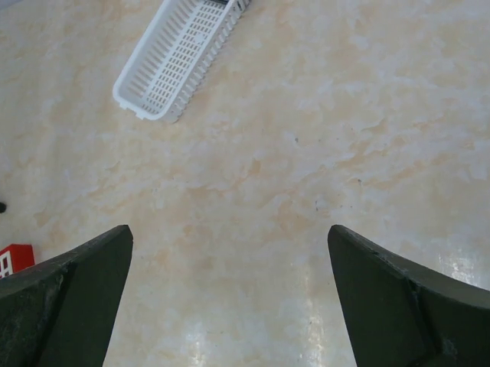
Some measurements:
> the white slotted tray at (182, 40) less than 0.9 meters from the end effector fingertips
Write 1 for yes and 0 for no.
1
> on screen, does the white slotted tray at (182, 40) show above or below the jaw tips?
above
